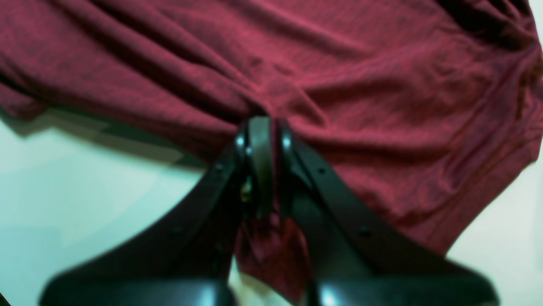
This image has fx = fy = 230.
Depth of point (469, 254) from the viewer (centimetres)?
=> about 15.2 centimetres
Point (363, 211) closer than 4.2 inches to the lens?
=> yes
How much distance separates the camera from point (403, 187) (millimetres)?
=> about 143 millimetres
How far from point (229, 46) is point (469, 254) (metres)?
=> about 0.202 metres
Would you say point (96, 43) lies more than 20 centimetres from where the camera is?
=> no
